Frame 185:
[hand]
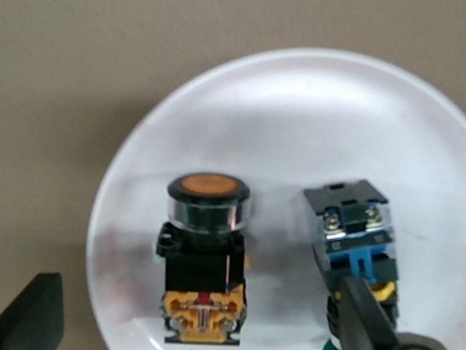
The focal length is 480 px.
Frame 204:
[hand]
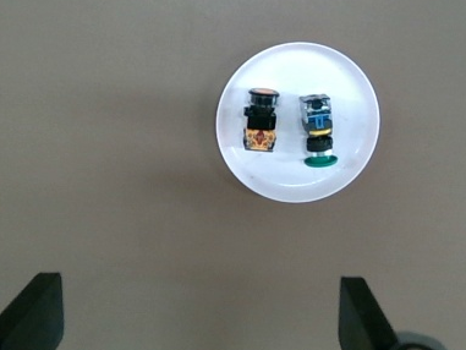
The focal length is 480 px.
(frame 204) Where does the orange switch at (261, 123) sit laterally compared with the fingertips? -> Right: 0.041 meters
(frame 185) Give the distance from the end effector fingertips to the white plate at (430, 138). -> About 0.117 meters
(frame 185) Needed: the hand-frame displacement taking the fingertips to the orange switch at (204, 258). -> Left: 0.002 meters, then up: 0.000 meters, then forward: 0.024 meters
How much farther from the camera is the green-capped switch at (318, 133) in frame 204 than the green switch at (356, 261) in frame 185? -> 0.330 meters
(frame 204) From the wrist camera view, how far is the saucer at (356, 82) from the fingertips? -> About 0.412 meters
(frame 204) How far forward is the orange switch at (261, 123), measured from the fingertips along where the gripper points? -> About 0.358 meters
